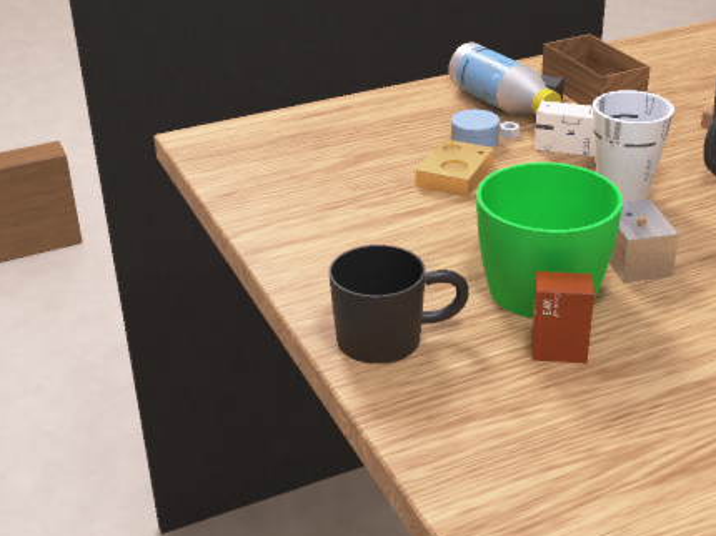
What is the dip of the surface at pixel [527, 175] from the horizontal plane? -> 88°
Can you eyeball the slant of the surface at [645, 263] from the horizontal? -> 90°
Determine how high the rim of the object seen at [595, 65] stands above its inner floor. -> 4.3 centimeters
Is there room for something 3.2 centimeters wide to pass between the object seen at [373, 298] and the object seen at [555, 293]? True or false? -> true
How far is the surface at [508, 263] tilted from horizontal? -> 83°
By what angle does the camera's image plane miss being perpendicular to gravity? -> 57°
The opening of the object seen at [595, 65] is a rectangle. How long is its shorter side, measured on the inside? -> 6.0 centimeters
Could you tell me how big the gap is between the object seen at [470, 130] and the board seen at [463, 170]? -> 1.9 centimeters
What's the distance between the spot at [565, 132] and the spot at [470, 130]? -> 9.6 centimeters
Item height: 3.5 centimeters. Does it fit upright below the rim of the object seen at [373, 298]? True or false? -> true
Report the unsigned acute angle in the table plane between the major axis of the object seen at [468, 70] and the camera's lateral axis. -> 56°
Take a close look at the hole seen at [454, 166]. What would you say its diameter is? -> 2.7 centimeters
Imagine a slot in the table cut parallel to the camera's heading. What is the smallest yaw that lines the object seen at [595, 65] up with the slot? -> 24°
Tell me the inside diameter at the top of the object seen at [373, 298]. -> 6.9 centimeters
